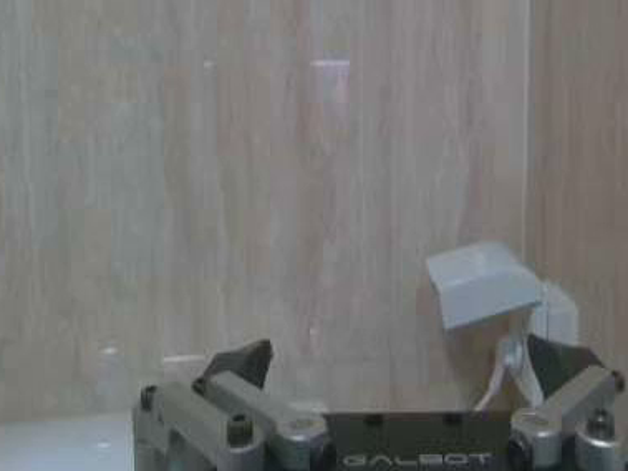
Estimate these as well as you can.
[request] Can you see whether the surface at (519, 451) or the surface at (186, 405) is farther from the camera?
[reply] The surface at (186, 405).
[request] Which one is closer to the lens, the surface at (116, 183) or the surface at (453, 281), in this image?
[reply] The surface at (453, 281).
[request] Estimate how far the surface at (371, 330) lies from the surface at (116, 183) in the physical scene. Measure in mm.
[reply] About 348mm.
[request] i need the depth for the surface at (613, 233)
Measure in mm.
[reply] About 485mm.
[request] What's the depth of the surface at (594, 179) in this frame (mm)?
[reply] About 520mm.
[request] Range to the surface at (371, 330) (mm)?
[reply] About 716mm.
